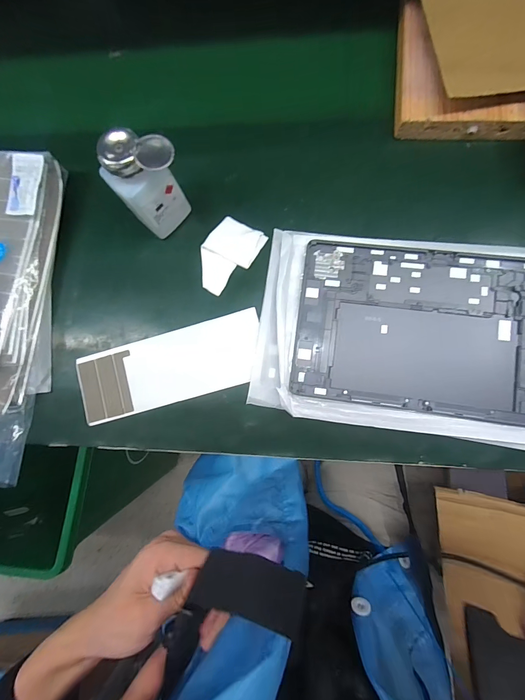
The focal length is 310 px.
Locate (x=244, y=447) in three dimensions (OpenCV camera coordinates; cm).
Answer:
(-2.0, 10.7, 33.8)

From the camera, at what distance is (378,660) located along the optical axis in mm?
287

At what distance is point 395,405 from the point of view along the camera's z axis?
31.2 cm

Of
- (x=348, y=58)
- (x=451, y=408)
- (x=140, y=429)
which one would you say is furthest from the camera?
(x=348, y=58)

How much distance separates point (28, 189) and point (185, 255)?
0.627 ft

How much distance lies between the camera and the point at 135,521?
97.2 cm

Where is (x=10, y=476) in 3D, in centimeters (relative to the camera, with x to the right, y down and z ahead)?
(-27.9, 14.0, 34.3)

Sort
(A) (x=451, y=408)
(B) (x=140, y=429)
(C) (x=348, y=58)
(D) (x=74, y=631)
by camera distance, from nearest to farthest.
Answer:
(D) (x=74, y=631) → (A) (x=451, y=408) → (B) (x=140, y=429) → (C) (x=348, y=58)

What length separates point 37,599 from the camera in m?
1.043

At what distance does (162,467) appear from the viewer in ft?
3.057

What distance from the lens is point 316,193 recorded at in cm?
36.1

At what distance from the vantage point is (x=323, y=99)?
386mm

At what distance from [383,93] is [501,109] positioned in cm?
13.1

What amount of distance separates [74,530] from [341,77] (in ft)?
2.469

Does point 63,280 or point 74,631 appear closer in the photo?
point 74,631

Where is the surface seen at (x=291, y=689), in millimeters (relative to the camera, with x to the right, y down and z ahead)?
(25, 297, 270)

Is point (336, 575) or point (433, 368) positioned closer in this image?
point (433, 368)

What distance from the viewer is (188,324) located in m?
0.360

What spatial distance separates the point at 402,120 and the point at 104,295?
388mm

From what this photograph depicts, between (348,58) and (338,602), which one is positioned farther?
(348,58)

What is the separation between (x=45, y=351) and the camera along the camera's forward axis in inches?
14.43

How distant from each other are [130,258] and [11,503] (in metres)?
0.622

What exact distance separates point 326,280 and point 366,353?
0.088 meters
